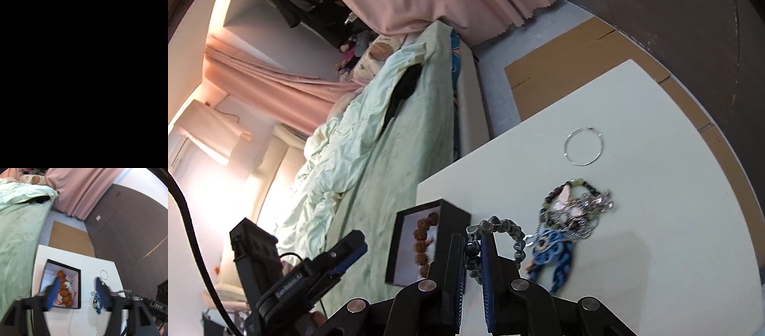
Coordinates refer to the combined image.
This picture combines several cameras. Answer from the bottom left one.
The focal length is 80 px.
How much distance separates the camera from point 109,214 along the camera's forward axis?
3.609 feet

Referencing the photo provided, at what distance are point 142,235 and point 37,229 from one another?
0.877 meters

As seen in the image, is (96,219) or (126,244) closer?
(126,244)

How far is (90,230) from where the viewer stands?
4.752ft

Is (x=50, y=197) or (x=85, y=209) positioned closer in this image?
(x=50, y=197)

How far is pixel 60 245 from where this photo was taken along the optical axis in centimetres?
93.2

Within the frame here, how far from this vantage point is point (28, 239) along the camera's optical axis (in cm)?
25.0

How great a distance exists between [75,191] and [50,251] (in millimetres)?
1398

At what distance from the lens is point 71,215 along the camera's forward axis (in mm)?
1540

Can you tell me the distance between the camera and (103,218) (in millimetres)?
1209

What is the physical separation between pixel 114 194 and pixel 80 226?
94.4 centimetres

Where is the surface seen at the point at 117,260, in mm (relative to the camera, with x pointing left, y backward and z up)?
(-381, -857, -90)

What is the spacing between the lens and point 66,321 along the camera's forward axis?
0.156 meters

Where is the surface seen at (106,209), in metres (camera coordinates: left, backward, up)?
(-0.391, -1.188, 0.724)

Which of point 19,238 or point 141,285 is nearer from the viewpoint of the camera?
point 19,238

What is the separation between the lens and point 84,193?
1186mm

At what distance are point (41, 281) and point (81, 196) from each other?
154.1 centimetres
